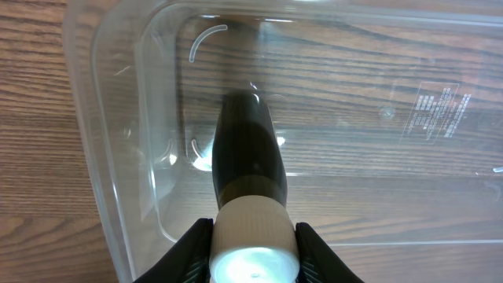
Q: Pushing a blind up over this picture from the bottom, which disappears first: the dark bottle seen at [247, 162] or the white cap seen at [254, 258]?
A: the white cap
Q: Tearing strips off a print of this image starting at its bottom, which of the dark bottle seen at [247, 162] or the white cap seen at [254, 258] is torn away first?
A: the white cap
